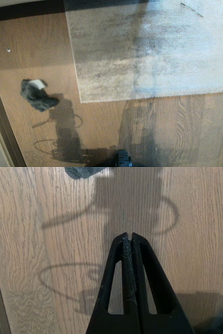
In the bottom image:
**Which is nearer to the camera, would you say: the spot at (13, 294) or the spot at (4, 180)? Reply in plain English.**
Weighing the spot at (13, 294) against the spot at (4, 180) for camera distance, the nearer is the spot at (4, 180).

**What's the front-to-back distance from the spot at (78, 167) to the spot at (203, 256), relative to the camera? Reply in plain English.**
Relative to the camera, the spot at (203, 256) is deeper than the spot at (78, 167) by 0.10 meters.

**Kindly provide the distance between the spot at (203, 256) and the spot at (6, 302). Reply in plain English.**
As the crow flies, the spot at (203, 256) to the spot at (6, 302) is 0.46 meters.

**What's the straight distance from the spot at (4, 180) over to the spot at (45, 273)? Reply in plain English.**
The distance separating the spot at (4, 180) and the spot at (45, 273) is roughly 0.21 meters.

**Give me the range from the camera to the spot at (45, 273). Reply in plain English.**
The spot at (45, 273) sits 0.53 meters from the camera.

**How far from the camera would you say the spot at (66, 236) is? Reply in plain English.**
From the lens, the spot at (66, 236) is about 0.50 meters away.

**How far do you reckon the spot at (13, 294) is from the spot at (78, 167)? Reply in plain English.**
The straight-line distance between the spot at (13, 294) and the spot at (78, 167) is 0.33 meters.

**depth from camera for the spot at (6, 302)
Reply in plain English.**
From the viewpoint of this photo, the spot at (6, 302) is 0.56 meters away.

